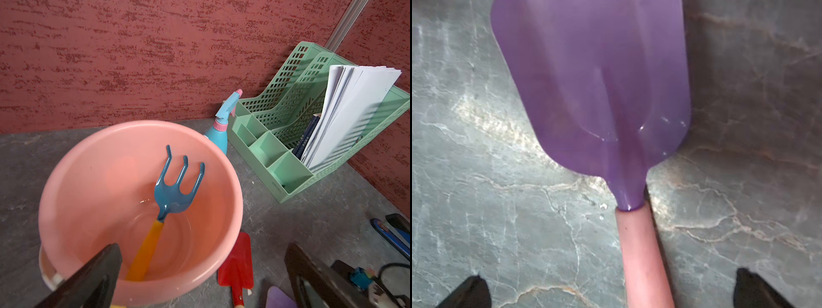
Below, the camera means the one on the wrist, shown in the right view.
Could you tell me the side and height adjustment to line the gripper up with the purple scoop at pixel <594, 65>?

7 millimetres left; 55 millimetres up.

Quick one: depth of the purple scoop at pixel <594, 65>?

125 millimetres.

